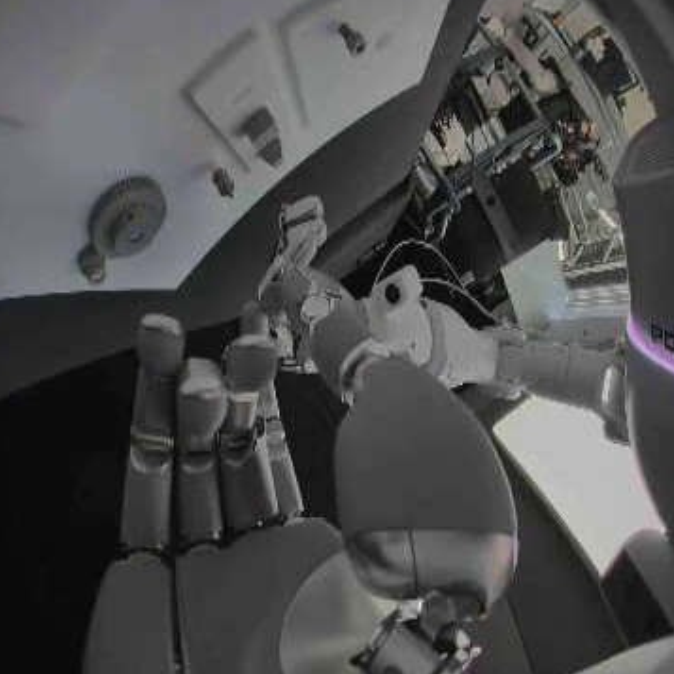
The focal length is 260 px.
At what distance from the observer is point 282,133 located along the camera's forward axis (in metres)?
0.207

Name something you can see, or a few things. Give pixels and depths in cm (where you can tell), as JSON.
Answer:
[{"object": "grey gear", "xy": [131, 210], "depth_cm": 13.2}, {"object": "board", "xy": [29, 112]}, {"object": "small peg", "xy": [89, 263], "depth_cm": 13.1}]

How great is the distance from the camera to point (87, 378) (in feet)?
1.542

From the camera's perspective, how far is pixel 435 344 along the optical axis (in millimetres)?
333

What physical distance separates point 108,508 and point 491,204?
153.4cm

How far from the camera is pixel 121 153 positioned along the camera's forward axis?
0.348ft

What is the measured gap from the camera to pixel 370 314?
297mm

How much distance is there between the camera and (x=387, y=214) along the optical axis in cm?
102.2

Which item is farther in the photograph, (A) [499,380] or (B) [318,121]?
(A) [499,380]

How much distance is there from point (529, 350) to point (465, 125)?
1.103 meters

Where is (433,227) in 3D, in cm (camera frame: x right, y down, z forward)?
(46.1, -42.1, 114.4)

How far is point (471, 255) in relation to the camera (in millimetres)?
1057

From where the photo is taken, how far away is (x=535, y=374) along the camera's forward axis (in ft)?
1.260

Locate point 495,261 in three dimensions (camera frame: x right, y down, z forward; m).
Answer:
(0.690, -0.274, 0.990)

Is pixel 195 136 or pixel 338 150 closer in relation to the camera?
pixel 195 136

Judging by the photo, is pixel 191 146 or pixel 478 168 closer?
pixel 191 146

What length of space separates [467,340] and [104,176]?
0.451m

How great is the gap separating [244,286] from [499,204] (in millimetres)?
1043
